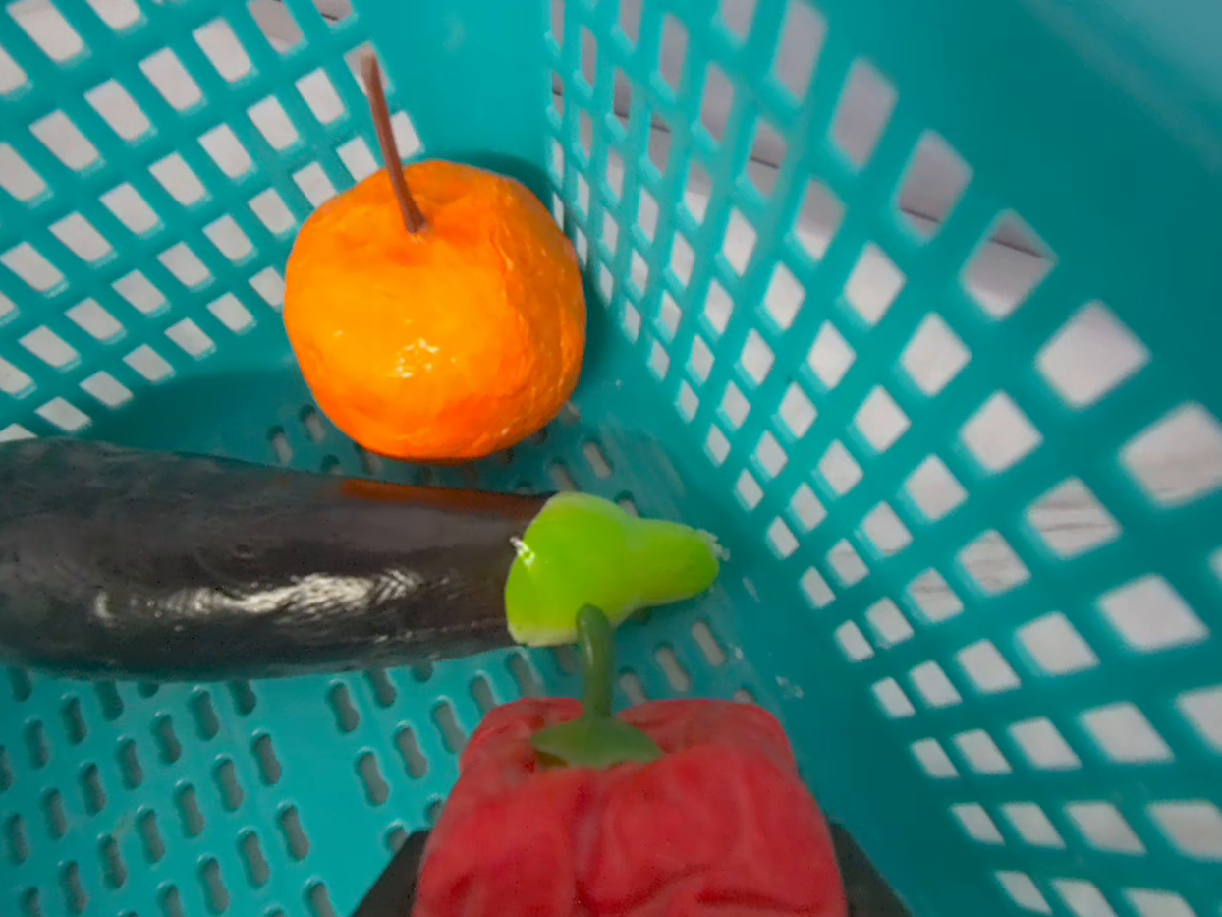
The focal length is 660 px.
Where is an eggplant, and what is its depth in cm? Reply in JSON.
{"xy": [65, 556], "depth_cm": 11.6}
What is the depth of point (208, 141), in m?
0.129
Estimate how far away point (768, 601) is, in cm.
13.3
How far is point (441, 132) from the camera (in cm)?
14.1
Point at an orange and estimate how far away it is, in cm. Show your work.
Location: (431, 318)
Opposite edges: (324, 413), (512, 179)
Size in the image = sqrt((512 - 324)**2 + (413 - 179)**2) = 300 px
Actual size ~ 5.6 cm
Distance = focal length * actual size / size in the image = 660 * 5.6 / 300 = 12.3 cm
